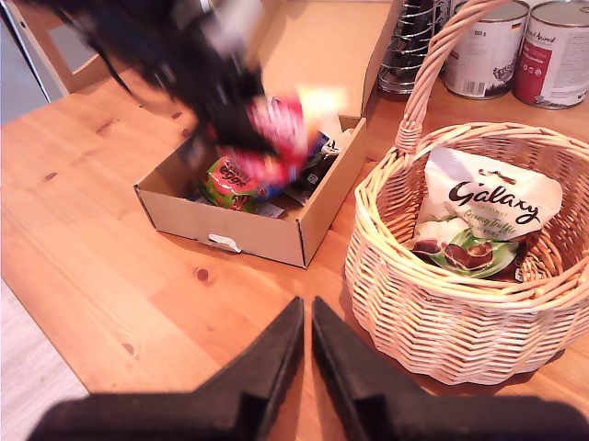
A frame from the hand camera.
Figure out whether the point at (532, 114) or the point at (371, 268) is nearer the camera.
the point at (371, 268)
What's the depth to the point at (495, 84) in cm?
61.8 centimeters
what depth is the point at (294, 416) at
Give it in cm.
10.5 centimeters
